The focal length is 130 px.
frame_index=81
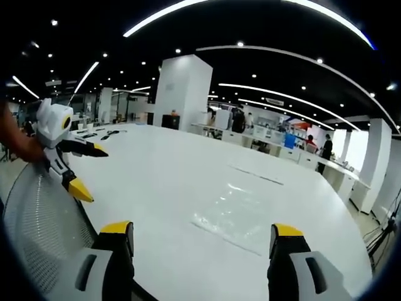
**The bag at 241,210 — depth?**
32.5 centimetres.

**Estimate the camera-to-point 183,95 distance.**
258.4 centimetres.

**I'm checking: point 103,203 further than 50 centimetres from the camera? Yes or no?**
No.

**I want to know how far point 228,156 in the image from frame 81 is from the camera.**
78.4 centimetres.

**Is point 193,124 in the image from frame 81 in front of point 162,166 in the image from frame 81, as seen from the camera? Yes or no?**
No.

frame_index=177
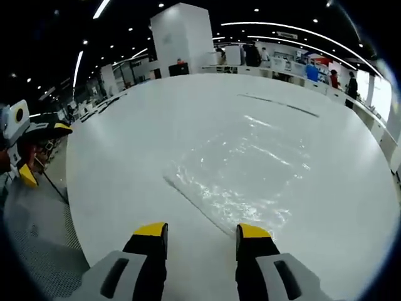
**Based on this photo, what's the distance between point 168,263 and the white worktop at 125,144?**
26.4 centimetres.

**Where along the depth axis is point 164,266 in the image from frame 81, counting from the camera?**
15.2 centimetres.

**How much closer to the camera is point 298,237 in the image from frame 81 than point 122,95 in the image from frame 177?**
88.2 centimetres.

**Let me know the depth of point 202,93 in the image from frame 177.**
47.6 centimetres.

